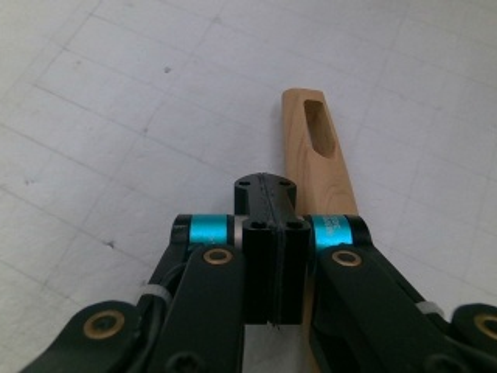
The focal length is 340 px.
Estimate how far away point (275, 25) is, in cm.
14.0
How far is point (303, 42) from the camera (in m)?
0.137
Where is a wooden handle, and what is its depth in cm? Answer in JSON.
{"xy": [316, 165], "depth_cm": 9.3}
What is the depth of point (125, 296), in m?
0.105
